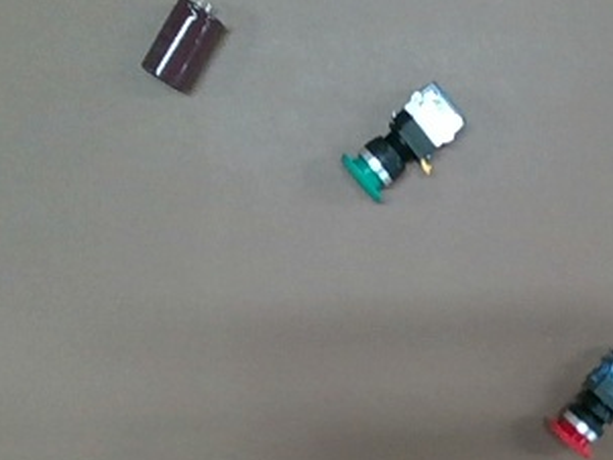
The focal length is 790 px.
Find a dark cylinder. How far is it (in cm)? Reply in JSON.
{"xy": [190, 35], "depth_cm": 48.6}
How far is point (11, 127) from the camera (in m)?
0.519
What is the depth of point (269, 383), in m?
0.559
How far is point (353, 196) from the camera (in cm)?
53.2
